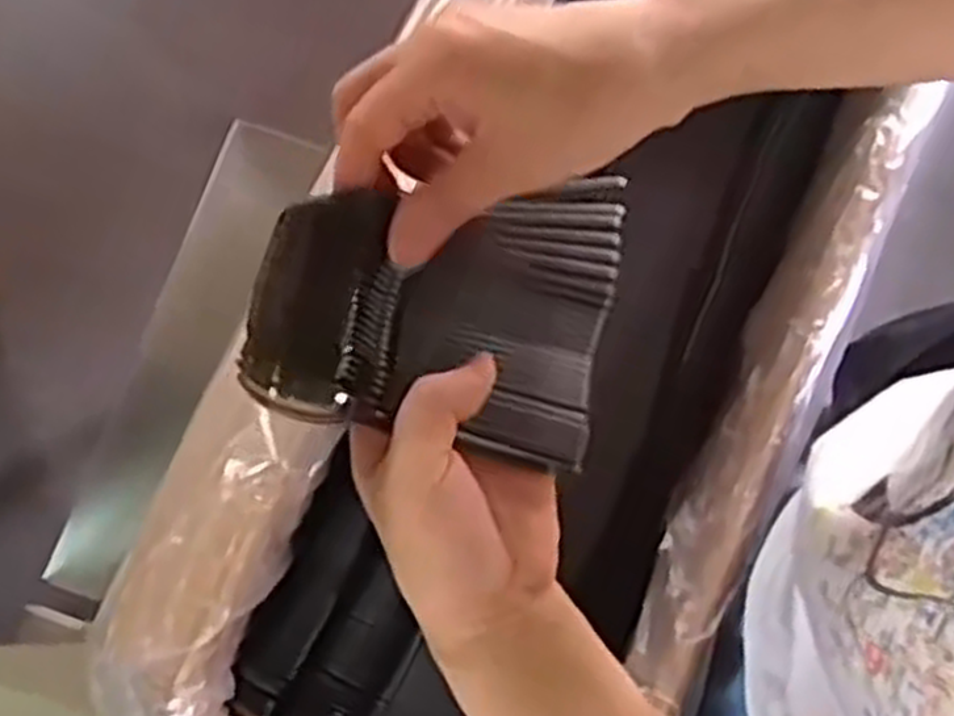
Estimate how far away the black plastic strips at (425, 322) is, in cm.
39.0
